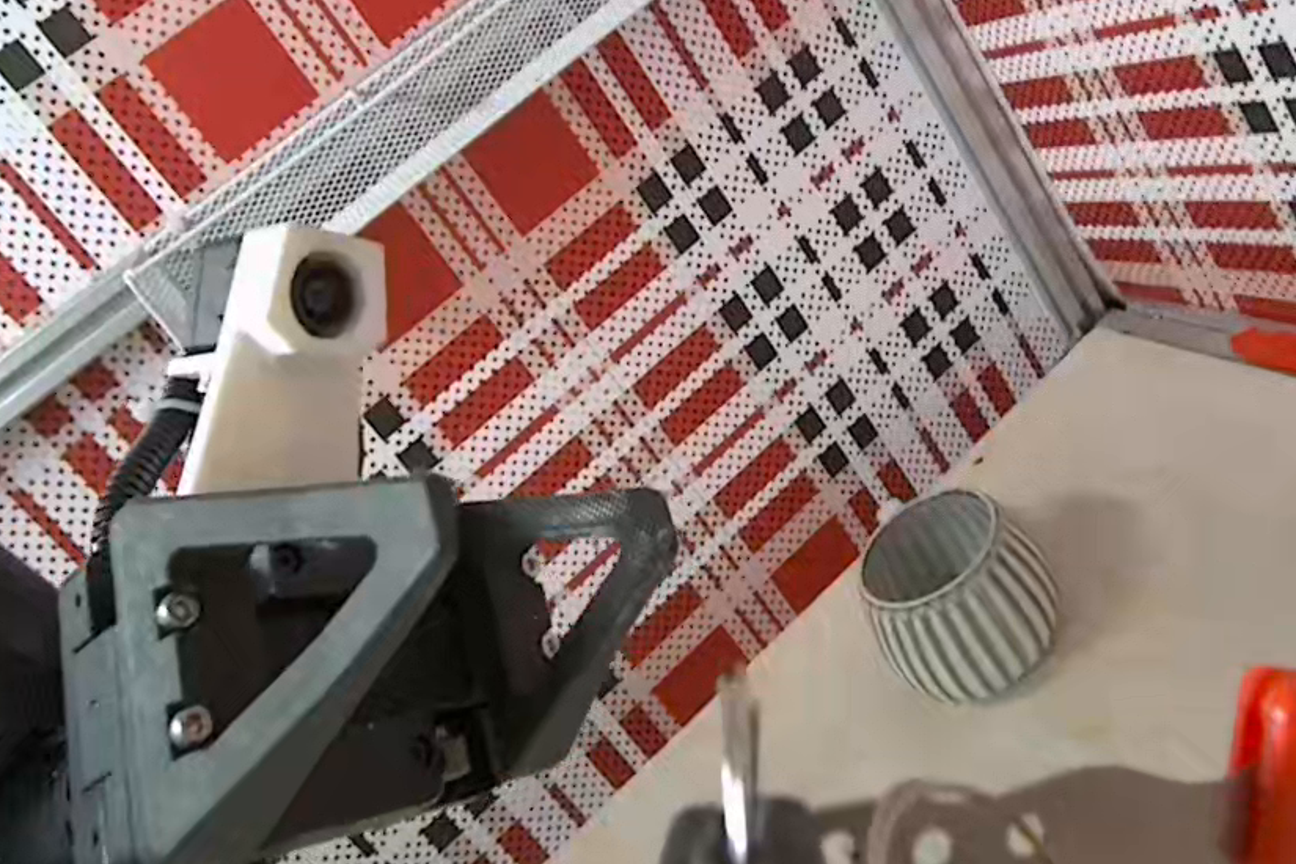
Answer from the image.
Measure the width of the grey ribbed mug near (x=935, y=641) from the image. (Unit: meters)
0.097 meters, roughly.

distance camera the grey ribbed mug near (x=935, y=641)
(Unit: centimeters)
54.1 centimeters.

